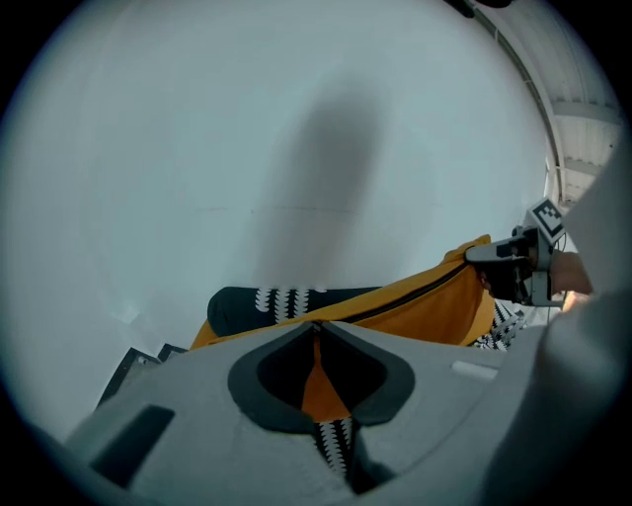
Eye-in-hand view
> Can you tell how far point column 380, row 173 is from the camera (inches)?
16.4 inches.
> Tell which is farther away: point column 417, row 125 or point column 252, row 123.
Point column 417, row 125.
> How far away from the viewer does point column 342, row 141 sit (inches)?
14.4 inches.
